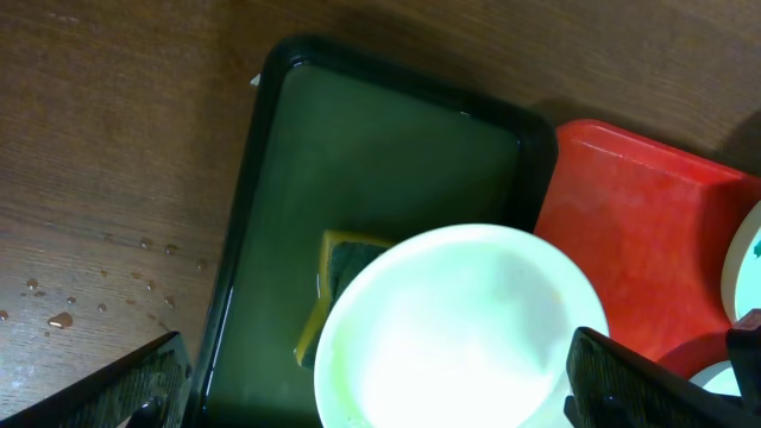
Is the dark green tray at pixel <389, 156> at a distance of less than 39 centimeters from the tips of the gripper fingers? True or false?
true

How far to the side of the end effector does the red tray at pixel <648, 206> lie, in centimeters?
right 22.1 centimeters

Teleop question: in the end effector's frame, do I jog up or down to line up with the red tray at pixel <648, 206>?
down

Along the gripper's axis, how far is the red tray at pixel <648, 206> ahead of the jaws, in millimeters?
218 millimeters

